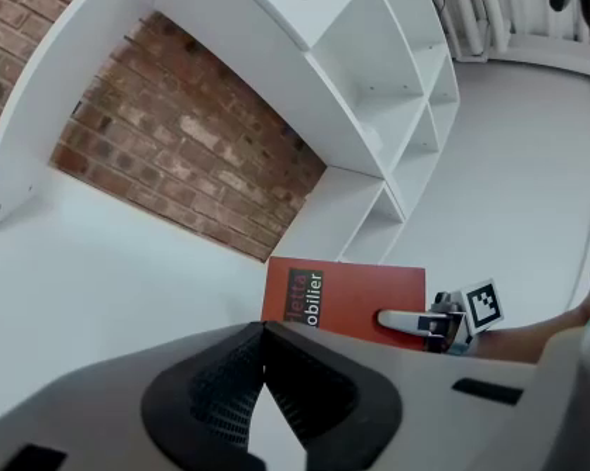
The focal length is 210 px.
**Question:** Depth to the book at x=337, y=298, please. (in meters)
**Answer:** 0.318 m.

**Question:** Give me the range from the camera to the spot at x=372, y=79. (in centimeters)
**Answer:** 61.3 cm.

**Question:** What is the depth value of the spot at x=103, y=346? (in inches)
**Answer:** 10.8 in.

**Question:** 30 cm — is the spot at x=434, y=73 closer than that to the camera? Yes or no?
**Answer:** No.

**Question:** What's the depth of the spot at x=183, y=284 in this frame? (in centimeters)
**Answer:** 48.2 cm.

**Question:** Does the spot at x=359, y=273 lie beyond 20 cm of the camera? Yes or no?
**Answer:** Yes.

